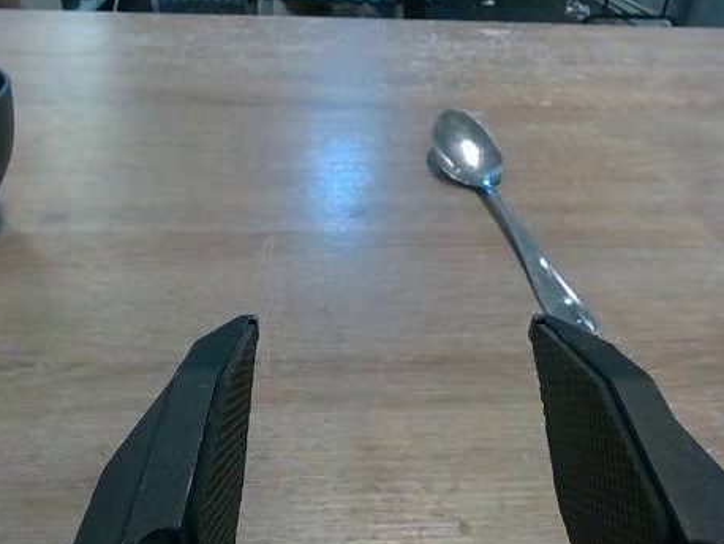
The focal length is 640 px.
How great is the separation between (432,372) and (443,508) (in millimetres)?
55

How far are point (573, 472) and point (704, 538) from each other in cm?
2.4

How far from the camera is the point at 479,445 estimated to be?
8.04 inches

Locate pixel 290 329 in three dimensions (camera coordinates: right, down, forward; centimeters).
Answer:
(-2.7, 2.1, 24.1)

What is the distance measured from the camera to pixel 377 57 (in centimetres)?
52.1

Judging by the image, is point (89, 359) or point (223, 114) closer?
point (89, 359)

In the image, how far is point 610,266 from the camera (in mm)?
294

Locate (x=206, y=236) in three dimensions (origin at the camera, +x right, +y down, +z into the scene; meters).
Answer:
(-0.071, -0.017, 0.289)

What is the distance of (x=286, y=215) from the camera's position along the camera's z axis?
0.309 m

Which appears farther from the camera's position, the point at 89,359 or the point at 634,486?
the point at 89,359

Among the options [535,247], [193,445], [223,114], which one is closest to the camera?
[193,445]

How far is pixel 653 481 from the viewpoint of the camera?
0.071m

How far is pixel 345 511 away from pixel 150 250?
0.150m

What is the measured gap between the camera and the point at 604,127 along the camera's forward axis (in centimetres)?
43.3

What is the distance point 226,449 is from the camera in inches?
3.09

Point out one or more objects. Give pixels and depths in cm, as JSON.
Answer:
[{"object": "silver spoon", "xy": [498, 206], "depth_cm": 33.0}]

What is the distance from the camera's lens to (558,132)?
1.374ft

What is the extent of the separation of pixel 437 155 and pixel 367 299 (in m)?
0.144
